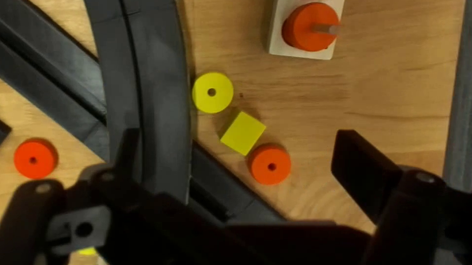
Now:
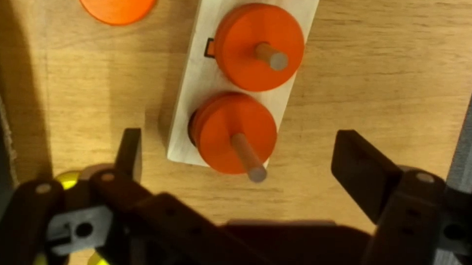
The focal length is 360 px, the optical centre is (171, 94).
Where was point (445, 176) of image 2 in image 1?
[456, 57]
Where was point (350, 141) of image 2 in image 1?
on the gripper
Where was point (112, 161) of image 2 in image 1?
[232, 62]
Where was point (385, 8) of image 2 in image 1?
out of view
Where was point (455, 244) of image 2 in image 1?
on the gripper
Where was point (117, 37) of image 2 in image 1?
out of view
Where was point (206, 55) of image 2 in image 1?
out of view
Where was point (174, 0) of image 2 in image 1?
out of view
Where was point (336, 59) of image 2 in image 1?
out of view
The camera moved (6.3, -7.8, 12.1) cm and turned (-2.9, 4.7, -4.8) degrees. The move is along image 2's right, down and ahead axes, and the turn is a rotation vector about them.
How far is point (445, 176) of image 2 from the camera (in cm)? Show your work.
Match in image 1: (456, 57)
Lens distortion: small
Without the rotation = (456, 57) rotated by (2.9, -4.7, 4.8) degrees = (415, 63)
Shift in y = 63 - 176 = -113 px
Pixels from centre = 63 - 94 = -31 px
Depth = (focal length * move down - pixels from centre * move ahead) / shift = (360 * (-7.8) - (-31) * 12.1) / (-113) = (-2808 - (-375.1)) / (-113) = -2432.9 / (-113) = 21.5 cm
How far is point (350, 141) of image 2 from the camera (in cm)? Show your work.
Match in image 1: it moves with the camera, so can't triangulate
Depth ~ 14.6 cm
